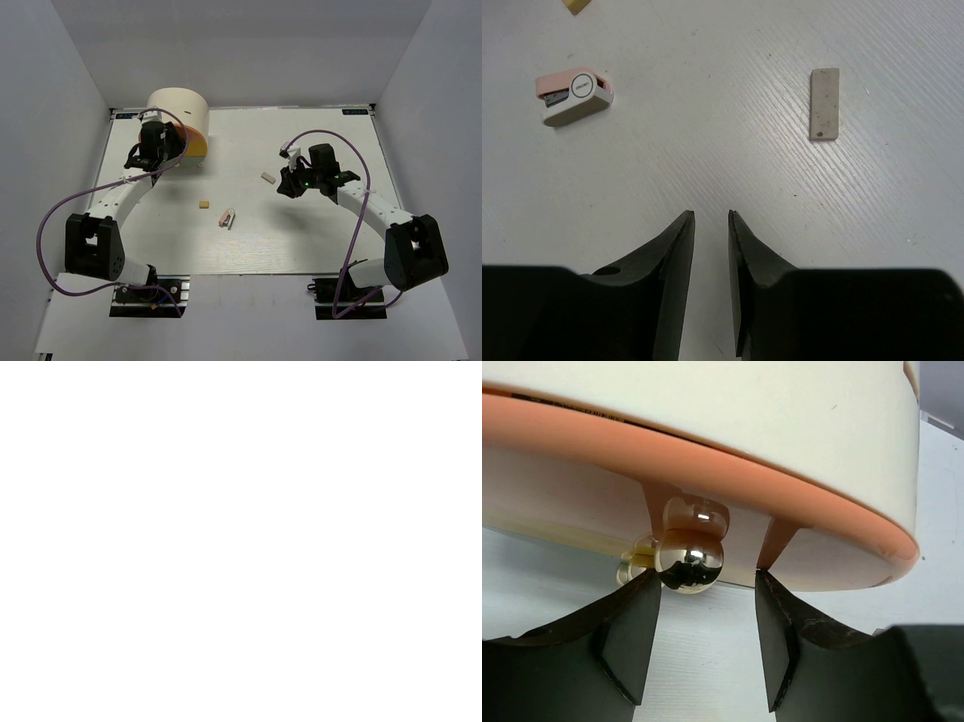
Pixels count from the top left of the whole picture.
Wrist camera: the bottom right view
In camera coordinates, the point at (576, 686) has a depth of 6.3 centimeters.
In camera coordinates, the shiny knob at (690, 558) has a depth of 10.4 centimeters.
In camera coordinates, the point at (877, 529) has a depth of 9.1 centimeters.
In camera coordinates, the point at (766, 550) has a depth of 12.0 centimeters.
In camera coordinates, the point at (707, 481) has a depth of 7.1 centimeters.
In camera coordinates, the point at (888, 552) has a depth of 9.9 centimeters.
